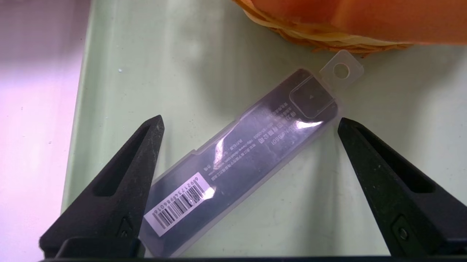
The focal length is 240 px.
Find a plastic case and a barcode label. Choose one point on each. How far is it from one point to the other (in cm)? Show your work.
Plastic case: at (223, 171), depth ≈ 11.9 cm
Barcode label: at (185, 198), depth ≈ 11.6 cm
Difference in the image plane ≈ 2.3 cm
Depth difference = 11.9 - 11.6 = 0.3 cm
Total distance = √(difference in the image plane² + depth difference²) = √(2.3² + 0.3²) = 2.3 cm
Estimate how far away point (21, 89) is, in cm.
14.4
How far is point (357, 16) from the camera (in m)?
0.075
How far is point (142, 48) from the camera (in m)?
0.148
